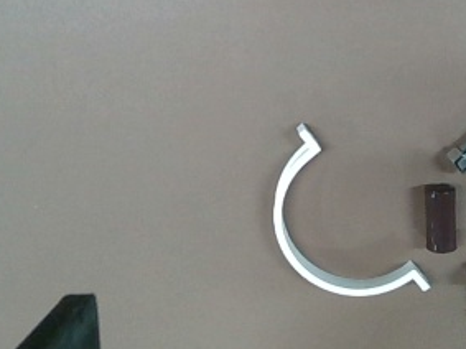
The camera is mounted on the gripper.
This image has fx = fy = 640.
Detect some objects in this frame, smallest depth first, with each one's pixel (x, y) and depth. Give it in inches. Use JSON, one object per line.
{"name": "dark brown cylinder", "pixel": [440, 198], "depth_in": 23.7}
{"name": "white curved plastic piece", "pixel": [405, 274], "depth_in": 24.3}

